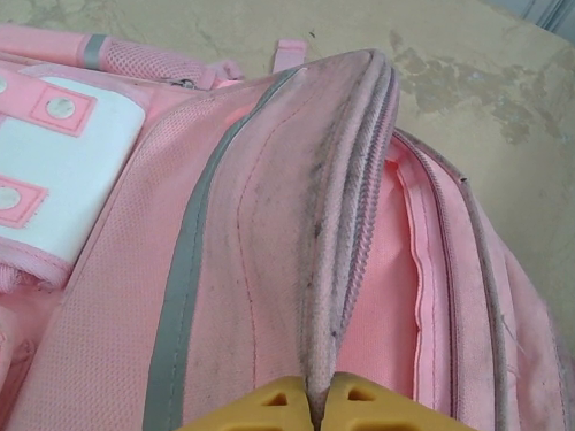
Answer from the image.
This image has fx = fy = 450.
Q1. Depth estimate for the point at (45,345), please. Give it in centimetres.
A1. ~18.2 centimetres.

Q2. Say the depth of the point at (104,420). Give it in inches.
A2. ~6.4 inches.

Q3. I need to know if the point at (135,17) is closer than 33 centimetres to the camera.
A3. No.

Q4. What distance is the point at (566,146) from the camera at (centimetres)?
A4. ~40.8 centimetres.

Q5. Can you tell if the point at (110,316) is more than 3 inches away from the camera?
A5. Yes.

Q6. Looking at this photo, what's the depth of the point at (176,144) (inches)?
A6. ~9.4 inches.

